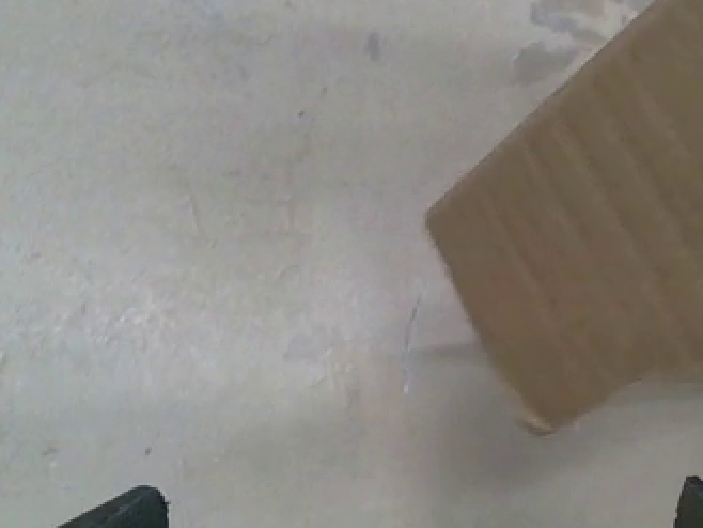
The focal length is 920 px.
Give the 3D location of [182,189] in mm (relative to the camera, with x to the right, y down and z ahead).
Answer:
(-44, -20, 259)

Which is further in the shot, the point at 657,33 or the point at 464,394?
the point at 464,394

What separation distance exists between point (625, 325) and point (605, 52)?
0.045 meters

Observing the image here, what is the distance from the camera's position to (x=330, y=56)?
0.968ft

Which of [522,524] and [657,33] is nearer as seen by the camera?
[657,33]

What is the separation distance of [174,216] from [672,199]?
0.496 feet

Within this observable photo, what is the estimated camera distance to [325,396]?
0.249 m

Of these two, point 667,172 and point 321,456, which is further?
point 321,456

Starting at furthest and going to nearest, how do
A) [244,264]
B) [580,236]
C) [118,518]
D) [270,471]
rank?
[244,264] > [270,471] > [580,236] > [118,518]

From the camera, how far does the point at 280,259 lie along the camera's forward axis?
0.261 metres

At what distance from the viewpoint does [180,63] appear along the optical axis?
0.275 meters

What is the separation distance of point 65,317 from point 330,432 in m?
0.071

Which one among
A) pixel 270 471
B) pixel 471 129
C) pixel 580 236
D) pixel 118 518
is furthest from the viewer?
pixel 471 129

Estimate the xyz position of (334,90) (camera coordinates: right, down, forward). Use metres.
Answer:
(-0.004, -0.052, 0.290)

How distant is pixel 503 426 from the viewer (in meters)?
0.263

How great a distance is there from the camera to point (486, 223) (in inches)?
6.67

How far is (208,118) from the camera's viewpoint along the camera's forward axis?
271mm

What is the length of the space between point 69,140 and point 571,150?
148mm

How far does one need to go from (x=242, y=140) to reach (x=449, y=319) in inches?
3.08

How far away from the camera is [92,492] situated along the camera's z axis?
0.219 metres

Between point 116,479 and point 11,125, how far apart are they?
9.5 centimetres

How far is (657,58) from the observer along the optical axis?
0.140m

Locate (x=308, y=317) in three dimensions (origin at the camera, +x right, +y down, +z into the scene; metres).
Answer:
(-0.011, 0.015, 0.256)
